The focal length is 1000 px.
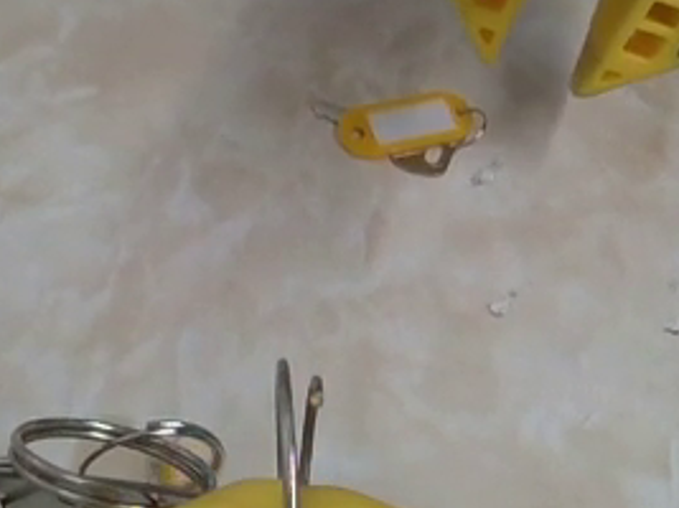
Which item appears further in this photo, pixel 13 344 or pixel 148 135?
pixel 148 135

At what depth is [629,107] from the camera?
36.9 cm

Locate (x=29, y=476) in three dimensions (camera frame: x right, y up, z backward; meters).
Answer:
(-0.084, -0.060, -0.271)

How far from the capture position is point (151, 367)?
29.8cm

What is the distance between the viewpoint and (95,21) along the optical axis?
37.4 centimetres

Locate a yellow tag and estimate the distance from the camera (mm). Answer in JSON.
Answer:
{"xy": [408, 125], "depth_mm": 352}

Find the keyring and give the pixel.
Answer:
[298, 448]

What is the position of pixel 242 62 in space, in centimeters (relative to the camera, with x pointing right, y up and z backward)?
(-3.6, 7.2, -36.8)

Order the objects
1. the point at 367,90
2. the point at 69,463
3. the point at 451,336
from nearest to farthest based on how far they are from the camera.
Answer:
the point at 69,463
the point at 451,336
the point at 367,90

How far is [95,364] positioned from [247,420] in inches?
1.91

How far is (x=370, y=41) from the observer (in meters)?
0.38

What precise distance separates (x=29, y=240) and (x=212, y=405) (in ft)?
0.27

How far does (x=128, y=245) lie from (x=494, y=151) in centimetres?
13.1

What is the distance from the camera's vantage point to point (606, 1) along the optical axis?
0.32m

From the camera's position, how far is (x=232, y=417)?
11.46 inches

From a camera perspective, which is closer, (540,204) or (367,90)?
(540,204)

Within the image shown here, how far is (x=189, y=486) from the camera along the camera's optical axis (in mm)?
282

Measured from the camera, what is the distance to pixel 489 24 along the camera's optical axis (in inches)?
12.22

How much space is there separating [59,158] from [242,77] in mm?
73
